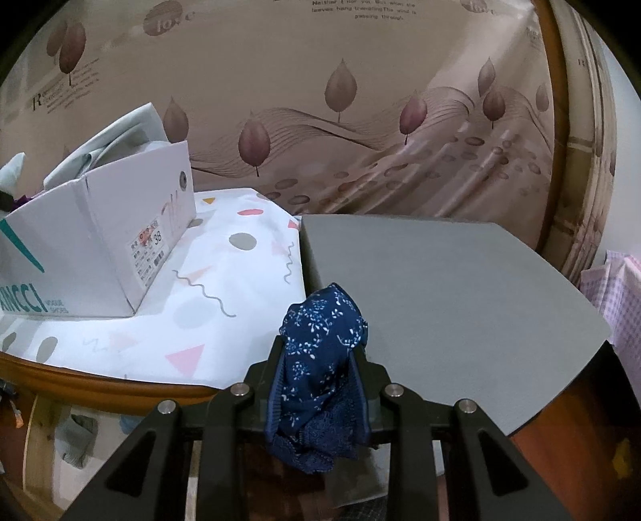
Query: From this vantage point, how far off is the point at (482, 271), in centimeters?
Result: 29.1 centimeters.
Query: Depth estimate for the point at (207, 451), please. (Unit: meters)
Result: 0.048 meters.
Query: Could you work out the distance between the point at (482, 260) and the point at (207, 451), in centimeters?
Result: 40.0 centimeters.
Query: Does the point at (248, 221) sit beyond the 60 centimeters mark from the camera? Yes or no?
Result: No.
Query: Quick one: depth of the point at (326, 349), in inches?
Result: 4.0 inches.
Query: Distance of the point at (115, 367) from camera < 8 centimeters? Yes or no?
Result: No.
